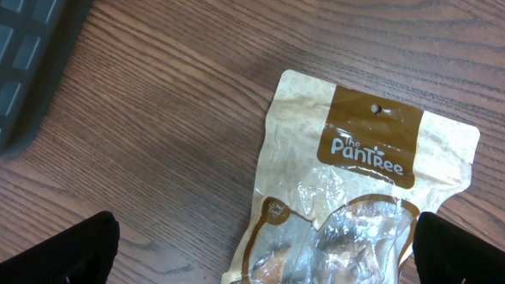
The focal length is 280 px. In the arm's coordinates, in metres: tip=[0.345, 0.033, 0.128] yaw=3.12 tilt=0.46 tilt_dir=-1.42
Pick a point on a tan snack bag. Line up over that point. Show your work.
Tan snack bag: at (367, 159)
Going straight down, the gripper lands at: (273, 173)
Offset right in the image: about 0.068 m
Offset up in the image: about 0.013 m
Image right, in the arm's axes = (cos(yaw), sin(yaw)) = (cos(3.12), sin(3.12)) = (-1.000, 0.022)
Image up, in the arm's axes = (-sin(yaw), cos(yaw)) = (-0.022, -1.000)
Move = offset right * image right + offset up * image up = 0.068 * (-1.000, 0.022) + 0.013 * (-0.022, -1.000) = (-0.068, -0.012) m
Goal = tip + move = (0.345, 0.033) + (-0.068, -0.012) = (0.277, 0.021) m
Length of the move = sqrt((-0.068)^2 + (-0.012)^2) = 0.069 m
Lined up to begin with (within 0.02 m)? 0.069 >= 0.02, so no
